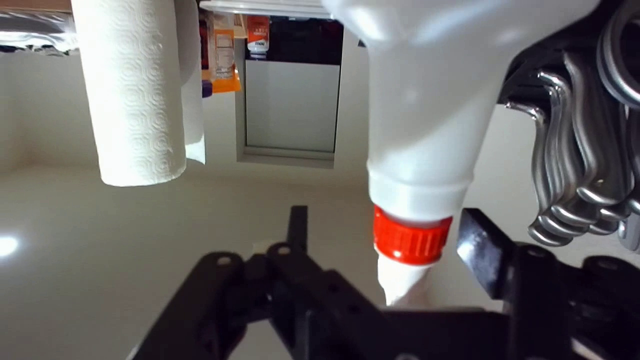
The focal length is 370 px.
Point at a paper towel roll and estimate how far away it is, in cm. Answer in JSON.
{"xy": [132, 94], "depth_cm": 52.8}
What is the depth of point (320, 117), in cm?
455.3
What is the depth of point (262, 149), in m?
4.881
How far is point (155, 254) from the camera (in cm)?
337.8
